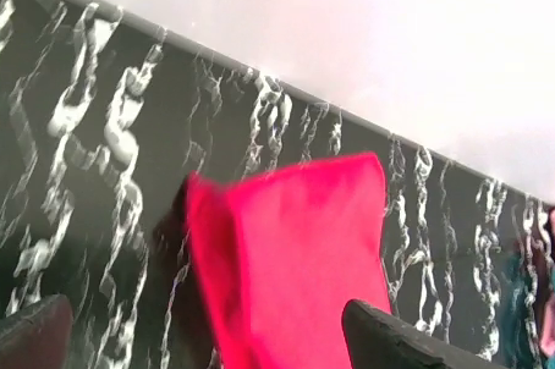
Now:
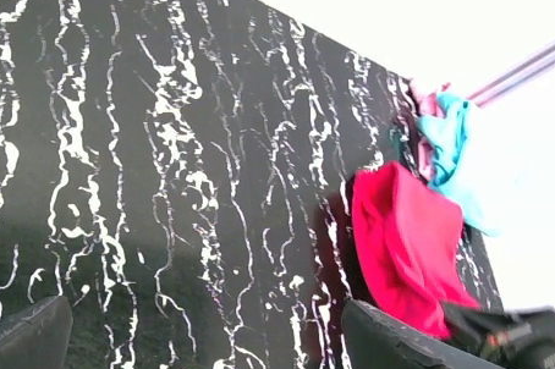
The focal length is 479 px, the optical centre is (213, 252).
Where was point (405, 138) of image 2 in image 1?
[531, 298]
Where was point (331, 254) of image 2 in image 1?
out of view
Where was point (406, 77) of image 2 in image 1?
[549, 203]
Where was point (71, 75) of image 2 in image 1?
[119, 321]
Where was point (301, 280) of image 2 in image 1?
out of view
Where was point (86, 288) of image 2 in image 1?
out of view
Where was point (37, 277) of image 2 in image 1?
out of view
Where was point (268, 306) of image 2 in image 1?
out of view
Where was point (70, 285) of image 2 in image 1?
out of view
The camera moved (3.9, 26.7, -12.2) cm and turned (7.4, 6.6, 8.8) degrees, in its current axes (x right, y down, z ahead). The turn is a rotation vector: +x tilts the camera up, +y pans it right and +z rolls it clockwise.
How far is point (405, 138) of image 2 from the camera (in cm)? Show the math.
In image 1: (531, 298)
Lens distortion: small
Corrected for the turn = (531, 298) rotated by (-7.4, -6.6, -8.8) degrees = (468, 313)
Shift in y = 313 - 138 = 175 px
Pixels from centre = 313 - 252 = 61 px
Depth = (focal length * move down - pixels from centre * move ahead) / shift = (479 * 26.7 - 61 * (-12.2)) / 175 = (12789.3 - (-744.2)) / 175 = 13533.5 / 175 = 77.3 cm
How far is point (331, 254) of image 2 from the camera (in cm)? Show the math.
In image 1: out of view, so can't triangulate
Estimated depth ≈ 56.2 cm
